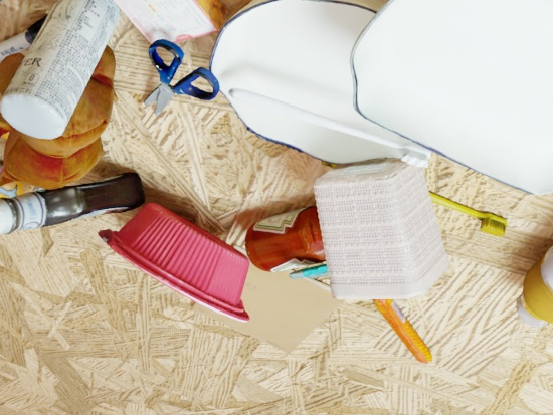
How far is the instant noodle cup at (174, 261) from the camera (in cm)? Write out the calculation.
Edges: (99, 231), (249, 319)
True size across the line of sight: about 19.5 cm
Size in pixels = sqrt((249 - 99)^2 + (319 - 231)^2) = 174 px
Focal length: about 920 px
Distance from the camera = focal length * true size / size in pixels = 920 * 19.5 / 174 = 103.1 cm
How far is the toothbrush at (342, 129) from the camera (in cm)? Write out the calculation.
Edges: (229, 100), (427, 165)
True size across the line of sight: about 17.8 cm
Size in pixels = sqrt((427 - 229)^2 + (165 - 100)^2) = 208 px
Distance from the camera = focal length * true size / size in pixels = 920 * 17.8 / 208 = 78.7 cm
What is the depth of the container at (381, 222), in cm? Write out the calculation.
Edges: (380, 161), (380, 299)
True size across the line of sight: about 12.4 cm
Size in pixels = 299 - 161 = 138 px
Distance from the camera = focal length * true size / size in pixels = 920 * 12.4 / 138 = 82.7 cm
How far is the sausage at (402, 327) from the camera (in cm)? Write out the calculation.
Edges: (381, 299), (430, 362)
True size across the line of sight: about 9.5 cm
Size in pixels = sqrt((430 - 381)^2 + (362 - 299)^2) = 80 px
Distance from the camera = focal length * true size / size in pixels = 920 * 9.5 / 80 = 109.2 cm
